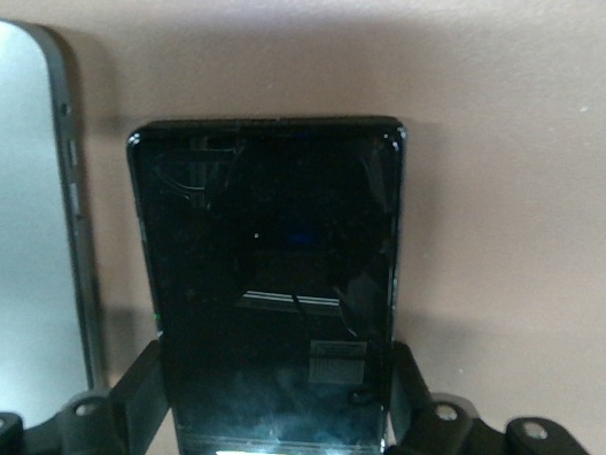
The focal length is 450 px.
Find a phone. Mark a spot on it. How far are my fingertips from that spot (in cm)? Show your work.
Where the fingertips would meet: pixel (283, 360), depth ≈ 16.4 cm
Phone: pixel (270, 216), depth ≈ 11.5 cm
Forward = object depth - fingertip depth = 11.5 - 16.4 = -4.9 cm
Right of the fingertips ≈ 0.0 cm
Down from the fingertips ≈ -5.5 cm
Straight-line distance = √(forward² + right² + down²) = √((-4.9)² + 0.0² + (-5.5)²) = 7.4 cm
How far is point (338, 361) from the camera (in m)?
0.131
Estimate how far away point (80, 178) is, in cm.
13.1
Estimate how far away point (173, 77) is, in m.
0.120
